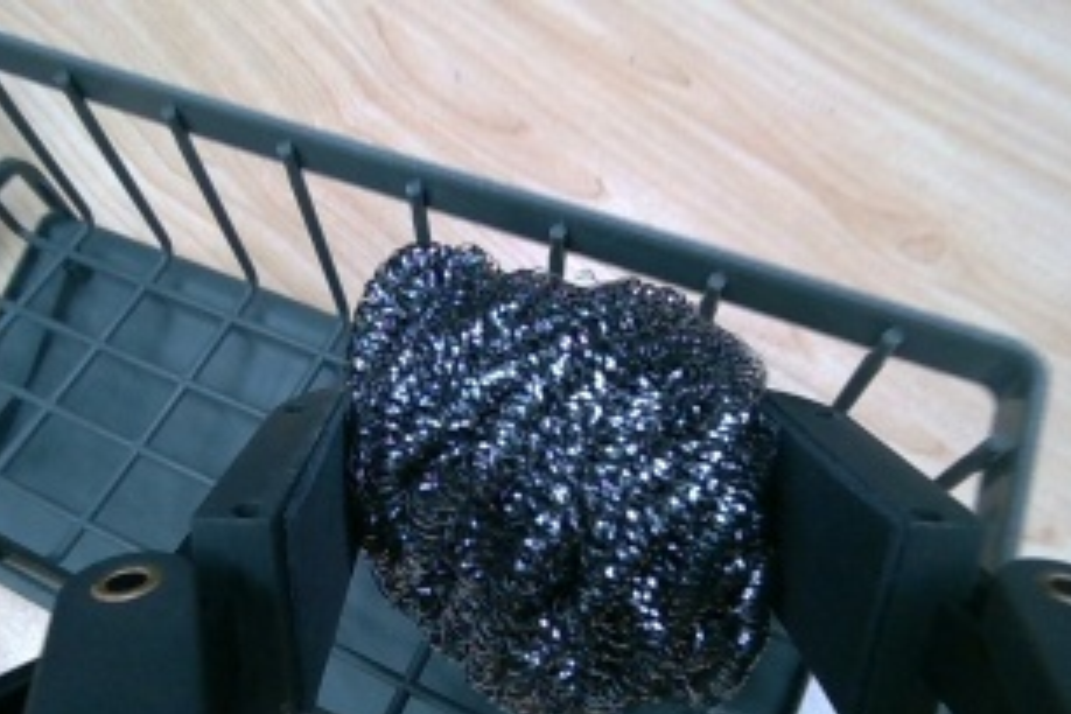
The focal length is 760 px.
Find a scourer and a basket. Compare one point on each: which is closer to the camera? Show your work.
Scourer: at (565, 442), depth ≈ 8.2 cm
Basket: at (61, 306), depth ≈ 20.5 cm
Compare the depths: 8.2 < 20.5
Closer: scourer
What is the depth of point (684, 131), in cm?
27.2
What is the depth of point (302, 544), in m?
0.077
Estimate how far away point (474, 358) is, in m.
0.088
